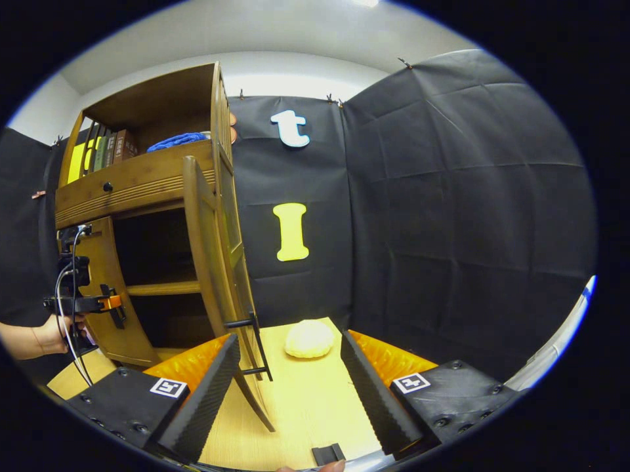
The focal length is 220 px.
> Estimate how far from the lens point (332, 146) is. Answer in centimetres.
~115.9 centimetres
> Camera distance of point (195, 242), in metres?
~0.161 metres
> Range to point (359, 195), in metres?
~1.146 metres
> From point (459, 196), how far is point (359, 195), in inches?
~23.2 inches
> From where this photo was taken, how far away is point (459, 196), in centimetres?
~64.3 centimetres
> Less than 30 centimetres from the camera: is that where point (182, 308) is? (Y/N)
N
